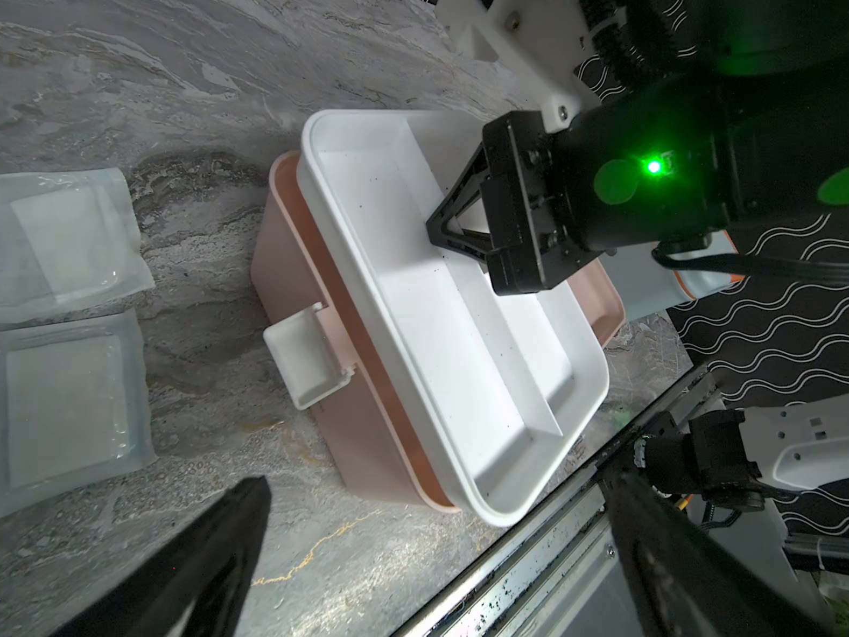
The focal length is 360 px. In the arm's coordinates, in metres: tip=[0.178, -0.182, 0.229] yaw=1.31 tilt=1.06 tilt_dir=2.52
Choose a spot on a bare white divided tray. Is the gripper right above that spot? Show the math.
Bare white divided tray: pixel (496, 366)
Spot straight below the gripper: (281, 502)
Offset right in the picture ≈ 0.092 m
Offset up in the picture ≈ 0.072 m
Picture right, in the arm's axes = (cos(yaw), sin(yaw)) = (cos(1.31), sin(1.31)) = (0.258, 0.966)
Picture up, in the arm's axes = (-sin(yaw), cos(yaw)) = (-0.966, 0.258)
Move = offset right × picture right + offset up × picture up = 0.092 × (0.258, 0.966) + 0.072 × (-0.966, 0.258) = (-0.046, 0.107) m
Target = tip + move = (0.178, -0.182) + (-0.046, 0.107) = (0.132, -0.075) m
Length of the move = √((-0.046)² + 0.107²) = 0.116 m
Lined up (within 0.02 m)? 0.116 ≥ 0.02, so no
